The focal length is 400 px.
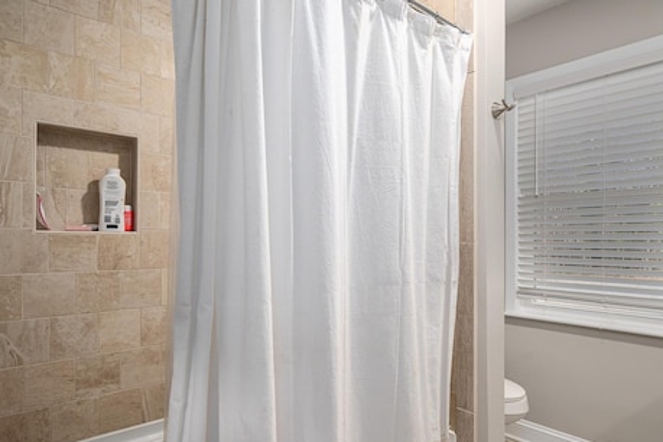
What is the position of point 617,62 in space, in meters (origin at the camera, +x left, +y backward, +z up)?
(-1.58, -2.34, 0.87)

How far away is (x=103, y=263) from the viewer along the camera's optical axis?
1.54 m

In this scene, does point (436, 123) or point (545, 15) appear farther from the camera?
point (545, 15)

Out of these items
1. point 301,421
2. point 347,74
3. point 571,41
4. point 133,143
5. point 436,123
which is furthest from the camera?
point 571,41

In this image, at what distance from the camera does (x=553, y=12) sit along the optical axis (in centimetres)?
260

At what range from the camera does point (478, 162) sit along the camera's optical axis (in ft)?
4.97

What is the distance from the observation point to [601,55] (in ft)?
7.86

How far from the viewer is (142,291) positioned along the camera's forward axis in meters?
1.64

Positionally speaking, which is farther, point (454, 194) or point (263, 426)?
point (454, 194)

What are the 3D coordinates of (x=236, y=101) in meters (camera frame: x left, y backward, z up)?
(0.20, -0.85, 0.25)

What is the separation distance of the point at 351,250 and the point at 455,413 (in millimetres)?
876

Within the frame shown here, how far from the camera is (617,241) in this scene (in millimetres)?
2339

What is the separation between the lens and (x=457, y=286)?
141 centimetres

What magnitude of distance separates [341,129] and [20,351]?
136 centimetres

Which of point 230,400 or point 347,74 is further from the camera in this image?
point 347,74

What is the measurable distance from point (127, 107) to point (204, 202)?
3.48ft

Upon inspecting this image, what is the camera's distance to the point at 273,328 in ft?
2.91

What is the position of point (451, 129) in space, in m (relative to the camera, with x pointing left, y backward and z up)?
(-0.40, -1.38, 0.31)

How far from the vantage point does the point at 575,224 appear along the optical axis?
8.18ft

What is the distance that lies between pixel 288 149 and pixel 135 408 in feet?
4.50

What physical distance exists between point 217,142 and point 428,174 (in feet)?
2.36

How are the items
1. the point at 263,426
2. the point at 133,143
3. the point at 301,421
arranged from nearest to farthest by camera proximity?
1. the point at 263,426
2. the point at 301,421
3. the point at 133,143

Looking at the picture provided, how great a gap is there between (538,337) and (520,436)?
2.11 ft
